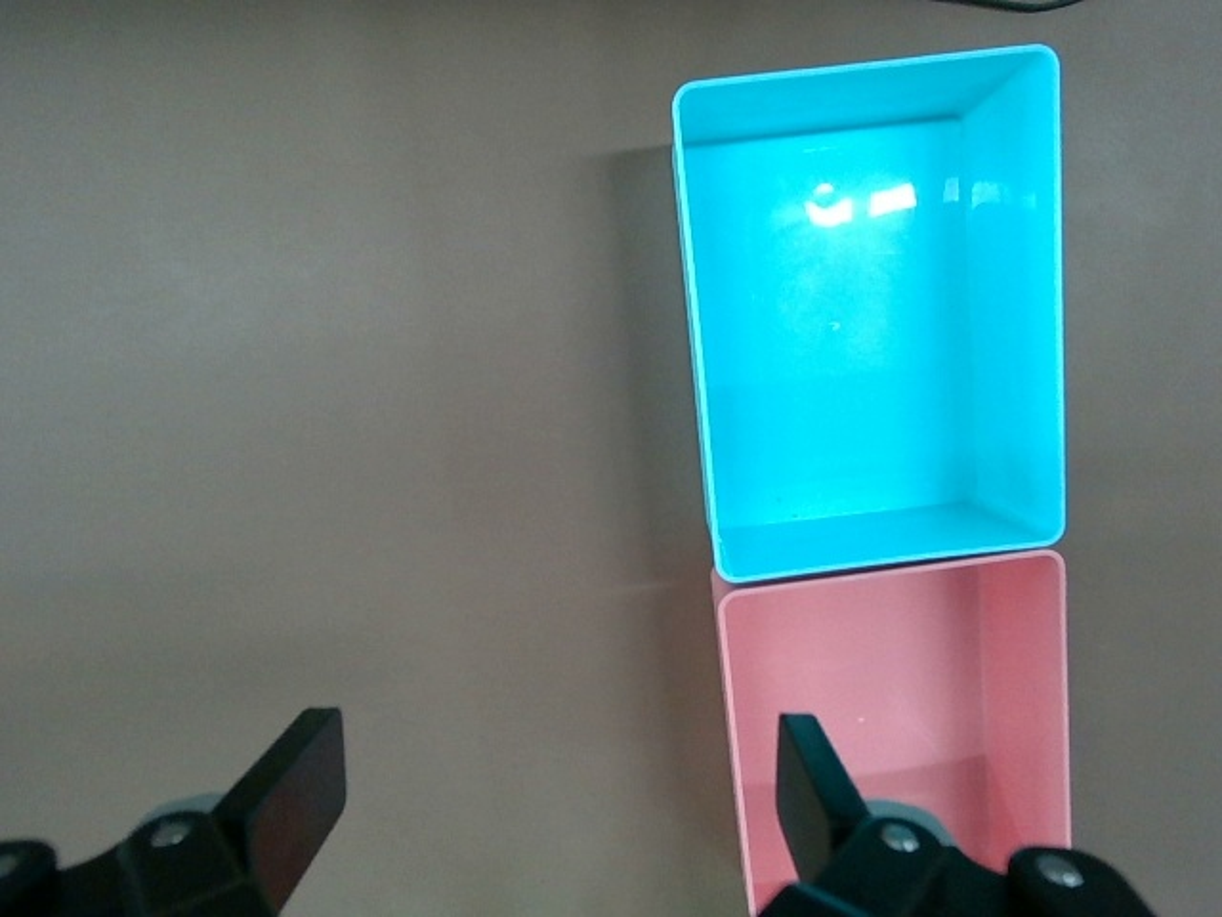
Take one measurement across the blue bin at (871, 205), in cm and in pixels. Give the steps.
Actual size: about 31.9 cm
Edges: (861, 65), (908, 560)
Apparent size = sqrt((908 - 861)^2 + (560 - 65)^2) = 497 px
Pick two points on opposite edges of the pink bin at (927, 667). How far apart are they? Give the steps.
Actual size: about 24.9 cm
Edges: (733, 743), (1065, 712)
Apparent size = sqrt((1065 - 733)^2 + (743 - 712)^2) = 333 px
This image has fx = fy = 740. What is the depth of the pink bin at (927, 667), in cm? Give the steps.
Distance from the camera = focal length * actual size / apparent size = 740 * 24.9 / 333 = 55.3 cm
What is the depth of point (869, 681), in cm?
61.2
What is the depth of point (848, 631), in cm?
60.5
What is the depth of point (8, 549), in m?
0.582
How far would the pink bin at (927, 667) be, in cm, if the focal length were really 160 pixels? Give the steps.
Distance from the camera = focal length * actual size / apparent size = 160 * 24.9 / 333 = 12.0 cm
